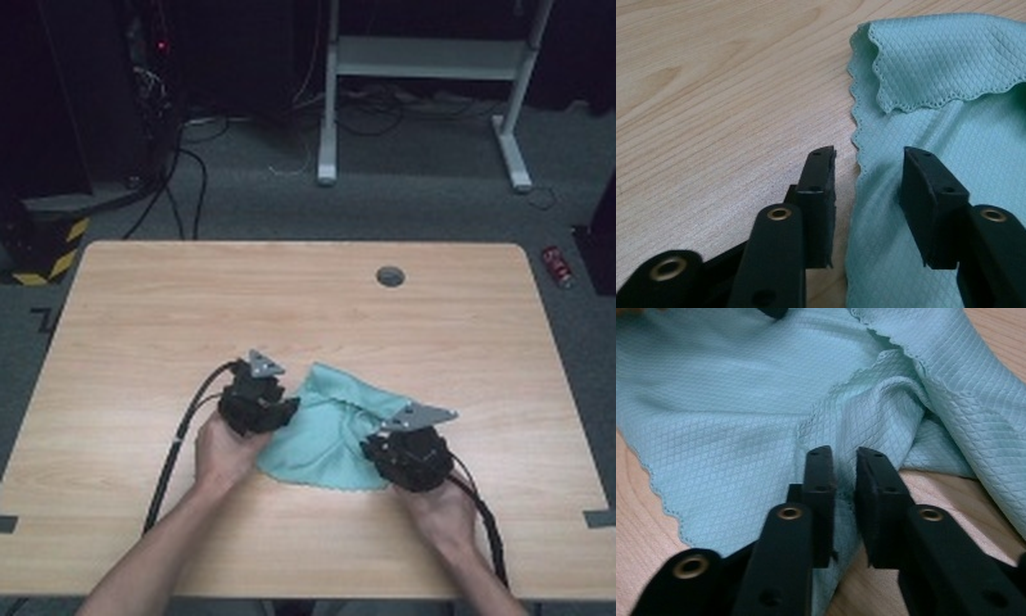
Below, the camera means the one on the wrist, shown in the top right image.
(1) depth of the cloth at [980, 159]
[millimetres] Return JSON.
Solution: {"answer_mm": 117}
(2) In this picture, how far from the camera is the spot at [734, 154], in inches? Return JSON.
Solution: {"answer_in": 5}
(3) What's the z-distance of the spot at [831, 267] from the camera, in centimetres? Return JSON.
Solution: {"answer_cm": 9}
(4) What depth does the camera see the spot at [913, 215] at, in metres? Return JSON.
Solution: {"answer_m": 0.08}
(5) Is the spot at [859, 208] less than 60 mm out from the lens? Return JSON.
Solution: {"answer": false}
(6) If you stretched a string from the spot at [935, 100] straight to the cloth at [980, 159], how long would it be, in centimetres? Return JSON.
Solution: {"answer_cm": 3}
